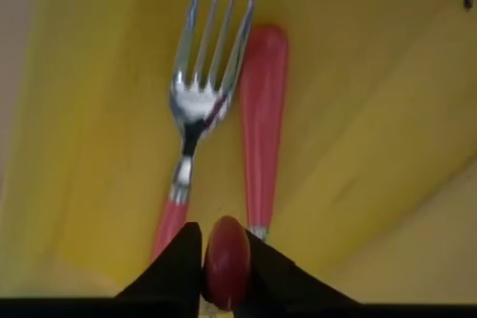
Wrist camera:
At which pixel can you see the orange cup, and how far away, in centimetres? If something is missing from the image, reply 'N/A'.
N/A
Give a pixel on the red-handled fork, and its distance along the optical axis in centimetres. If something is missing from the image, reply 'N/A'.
(226, 256), 7.6 cm
